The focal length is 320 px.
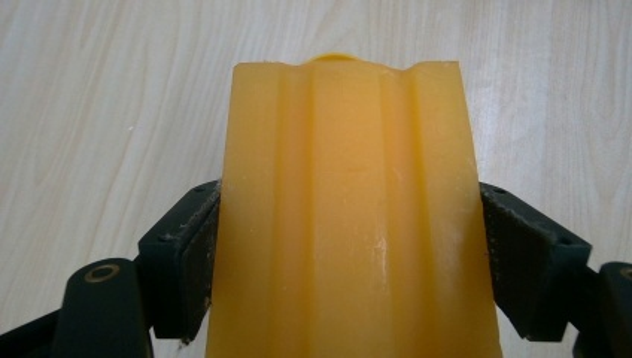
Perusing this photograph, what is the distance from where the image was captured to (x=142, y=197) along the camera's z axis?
0.677 ft

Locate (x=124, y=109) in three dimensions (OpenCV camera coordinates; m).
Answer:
(-0.130, -0.047, 0.219)

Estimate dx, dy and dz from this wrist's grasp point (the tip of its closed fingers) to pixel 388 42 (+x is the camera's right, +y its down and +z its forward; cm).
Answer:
(3.9, -9.9, 10.2)

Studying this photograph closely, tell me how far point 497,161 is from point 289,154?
0.533ft

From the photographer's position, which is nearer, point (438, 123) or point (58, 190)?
point (438, 123)

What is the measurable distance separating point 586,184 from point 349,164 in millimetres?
187

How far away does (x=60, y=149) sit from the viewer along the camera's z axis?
0.216m

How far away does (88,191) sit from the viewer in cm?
21.0

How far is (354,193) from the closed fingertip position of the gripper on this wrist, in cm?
3.3

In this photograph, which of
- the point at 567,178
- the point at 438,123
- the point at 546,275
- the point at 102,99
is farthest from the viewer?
the point at 102,99

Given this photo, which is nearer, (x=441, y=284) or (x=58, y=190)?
(x=441, y=284)

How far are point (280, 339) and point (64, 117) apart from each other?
234mm

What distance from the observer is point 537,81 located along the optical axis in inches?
8.05

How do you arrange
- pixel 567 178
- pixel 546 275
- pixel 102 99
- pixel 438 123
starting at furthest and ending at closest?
pixel 102 99
pixel 567 178
pixel 438 123
pixel 546 275

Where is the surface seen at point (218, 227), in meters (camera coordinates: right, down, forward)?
(-0.025, 0.012, 0.082)

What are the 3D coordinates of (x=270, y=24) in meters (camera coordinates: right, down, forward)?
(-0.032, -0.107, 0.223)

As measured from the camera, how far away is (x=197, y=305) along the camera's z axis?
7.3 centimetres

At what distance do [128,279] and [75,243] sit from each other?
7.30 inches

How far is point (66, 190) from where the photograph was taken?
211mm

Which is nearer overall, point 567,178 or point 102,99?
point 567,178

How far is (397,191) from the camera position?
0.082 m

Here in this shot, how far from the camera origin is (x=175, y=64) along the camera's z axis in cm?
22.2

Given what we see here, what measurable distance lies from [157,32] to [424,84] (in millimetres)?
214

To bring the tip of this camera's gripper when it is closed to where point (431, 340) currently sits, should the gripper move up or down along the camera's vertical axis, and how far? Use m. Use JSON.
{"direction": "down", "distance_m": 0.030}

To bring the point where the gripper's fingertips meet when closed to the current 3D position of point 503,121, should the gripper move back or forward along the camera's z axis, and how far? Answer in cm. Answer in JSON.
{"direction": "forward", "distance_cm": 8.8}

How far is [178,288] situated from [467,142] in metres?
0.078

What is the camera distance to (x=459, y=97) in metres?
0.088
